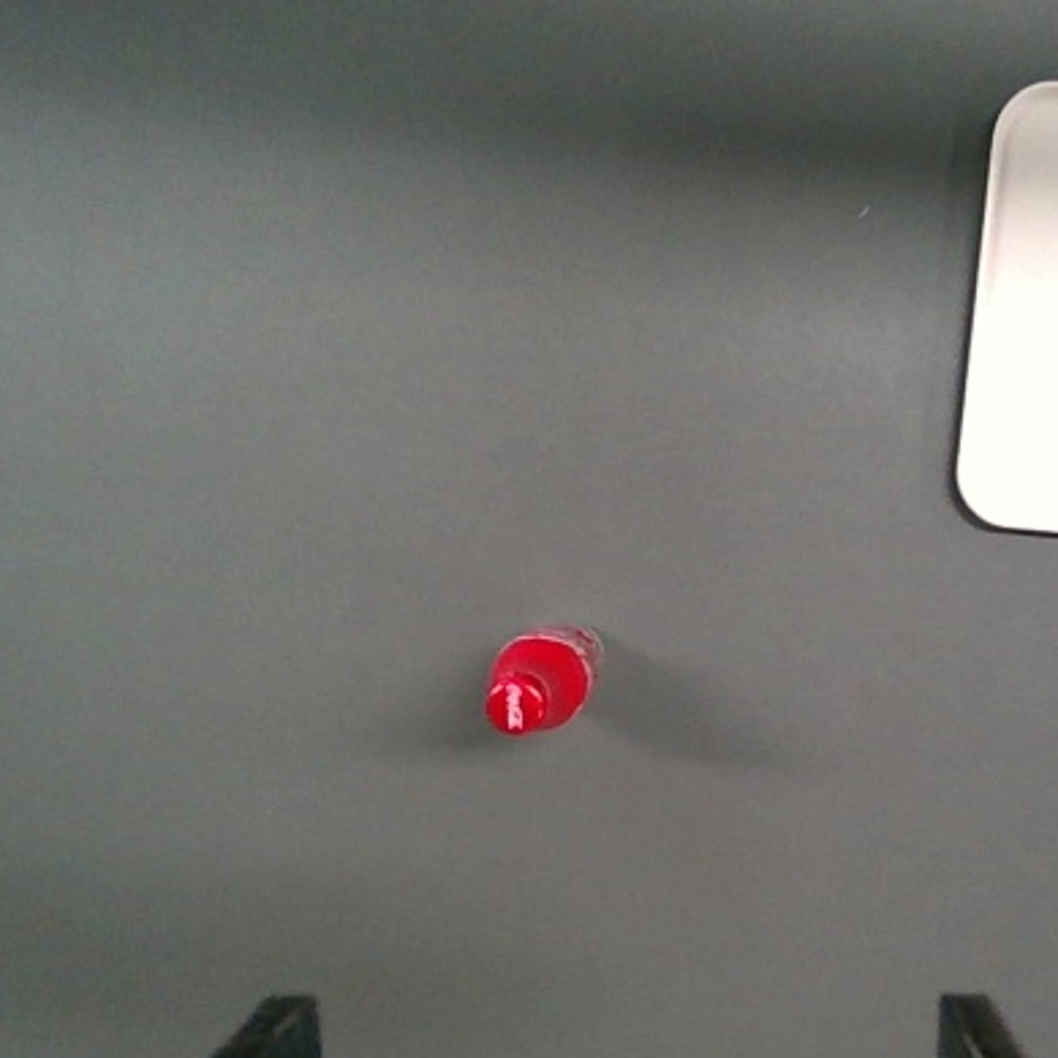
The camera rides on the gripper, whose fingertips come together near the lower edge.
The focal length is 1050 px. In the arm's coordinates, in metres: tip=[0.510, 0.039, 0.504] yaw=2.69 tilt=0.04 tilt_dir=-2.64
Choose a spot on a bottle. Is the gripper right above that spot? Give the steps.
Bottle: at (548, 667)
Where the gripper would land: (656, 660)
Offset right in the image ≈ -0.054 m
Offset up in the image ≈ 0.010 m
Image right, in the arm's axes = (cos(yaw), sin(yaw)) = (cos(2.69), sin(2.69)) = (-0.900, 0.436)
Image up, in the arm's axes = (-sin(yaw), cos(yaw)) = (-0.436, -0.900)
Move = offset right × image right + offset up × image up = -0.054 × (-0.900, 0.436) + 0.010 × (-0.436, -0.900) = (0.044, -0.033) m
Target = tip + move = (0.510, 0.039) + (0.044, -0.033) = (0.554, 0.006) m
Distance to move = √(0.044² + (-0.033)²) = 0.055 m
Lined up (within 0.02 m)? 0.055 ≥ 0.02, so no
